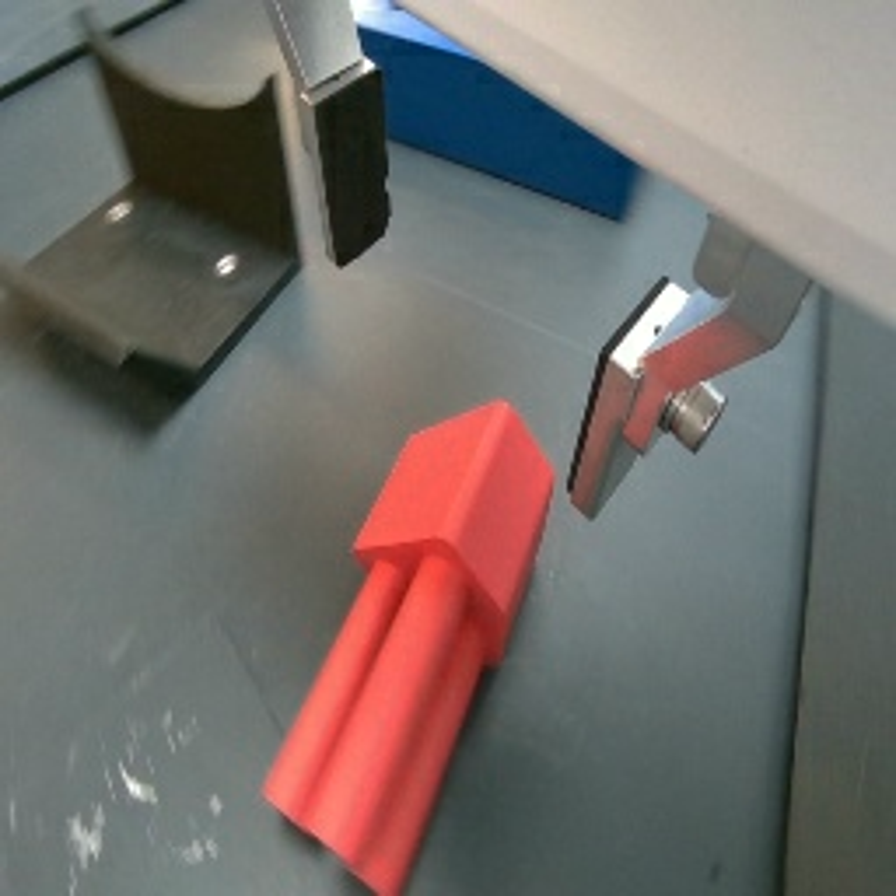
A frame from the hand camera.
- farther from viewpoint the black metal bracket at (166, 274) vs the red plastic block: The black metal bracket
